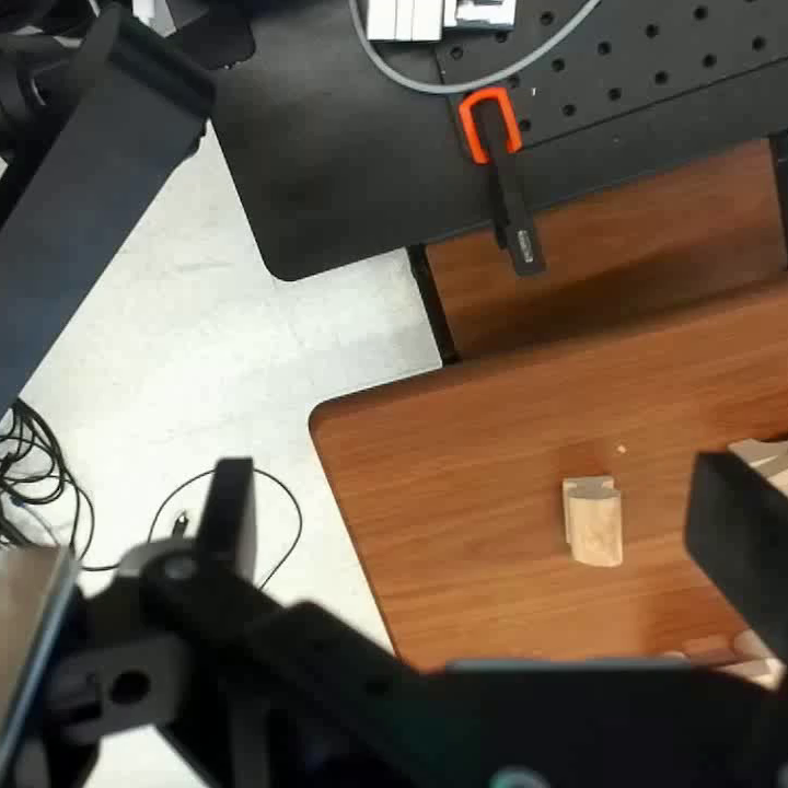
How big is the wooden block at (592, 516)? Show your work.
True size ≈ 5.7 cm
Opposite edges: (590, 478), (595, 565)
Size in the image = √((595 - 590)² + (565 - 478)²) = 87 px
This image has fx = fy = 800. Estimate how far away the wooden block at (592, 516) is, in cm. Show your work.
Distance = focal length × true size / size in the image = 800 × 5.7 / 87 = 52.4 cm
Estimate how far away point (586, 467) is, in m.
0.543
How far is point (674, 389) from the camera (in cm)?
51.2
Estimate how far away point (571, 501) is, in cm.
52.4
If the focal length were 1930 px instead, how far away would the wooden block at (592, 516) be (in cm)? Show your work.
Distance = focal length × true size / size in the image = 1930 × 5.7 / 87 = 126.4 cm
